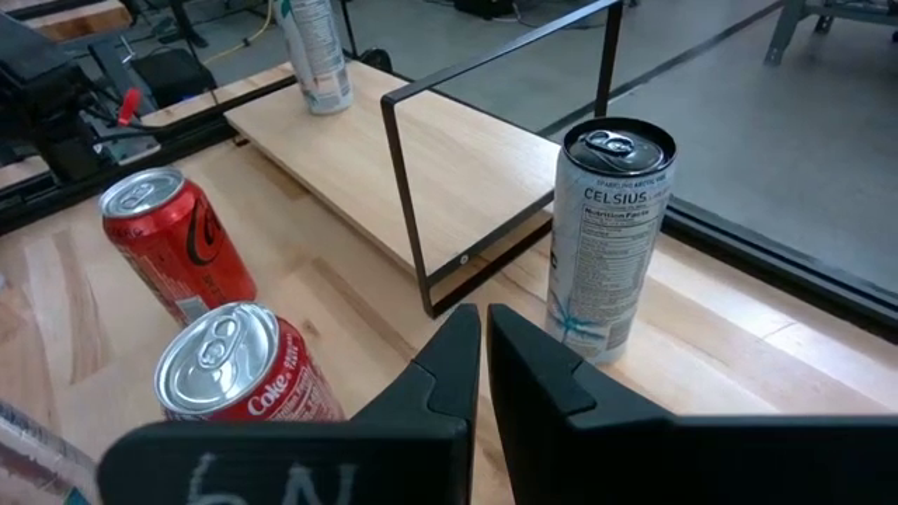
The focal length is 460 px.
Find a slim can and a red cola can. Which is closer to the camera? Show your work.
Slim can: at (619, 152), depth ≈ 21.8 cm
Red cola can: at (239, 373), depth ≈ 18.8 cm
Comparison: 18.8 < 21.8
Answer: red cola can
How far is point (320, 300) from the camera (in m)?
0.379
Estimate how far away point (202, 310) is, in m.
0.338
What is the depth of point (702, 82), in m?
2.312
